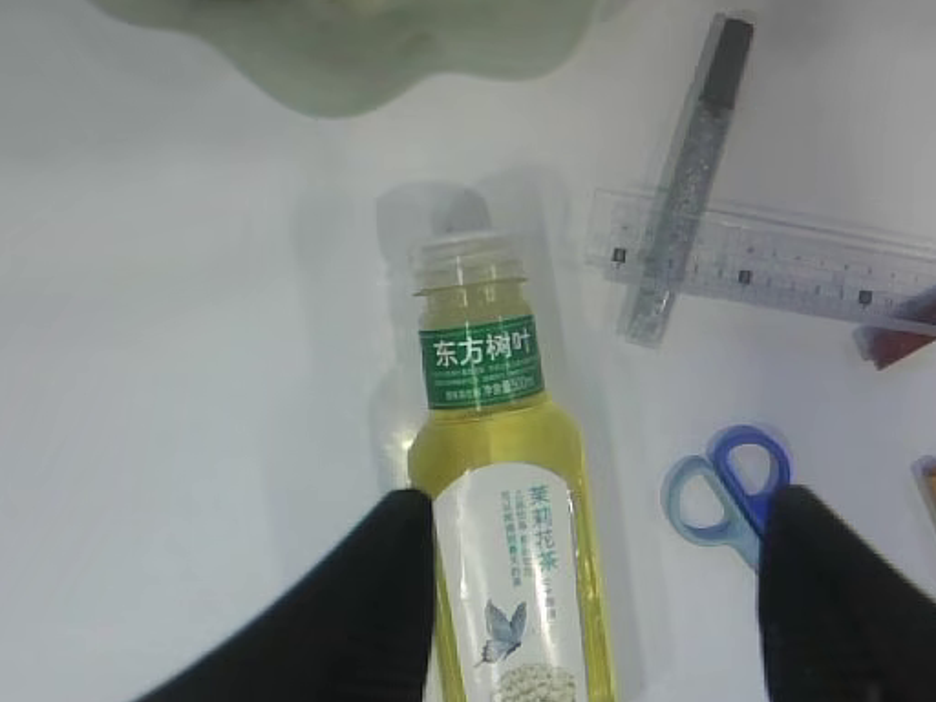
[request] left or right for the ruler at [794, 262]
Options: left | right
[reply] right
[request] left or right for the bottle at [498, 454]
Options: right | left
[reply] left
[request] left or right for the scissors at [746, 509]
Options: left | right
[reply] right
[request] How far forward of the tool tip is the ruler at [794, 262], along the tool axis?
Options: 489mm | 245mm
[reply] 245mm
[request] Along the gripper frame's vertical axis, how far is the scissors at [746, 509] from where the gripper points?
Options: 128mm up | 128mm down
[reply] 128mm down
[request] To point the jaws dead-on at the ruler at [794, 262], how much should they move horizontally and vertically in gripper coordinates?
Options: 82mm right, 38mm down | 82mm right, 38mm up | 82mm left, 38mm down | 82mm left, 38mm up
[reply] 82mm right, 38mm down
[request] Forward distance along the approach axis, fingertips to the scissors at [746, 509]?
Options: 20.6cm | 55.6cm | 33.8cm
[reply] 20.6cm
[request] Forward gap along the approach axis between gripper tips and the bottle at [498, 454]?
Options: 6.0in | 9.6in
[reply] 6.0in
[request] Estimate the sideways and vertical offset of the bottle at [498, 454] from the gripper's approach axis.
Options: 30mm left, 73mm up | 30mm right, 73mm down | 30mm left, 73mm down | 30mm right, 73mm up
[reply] 30mm left, 73mm down
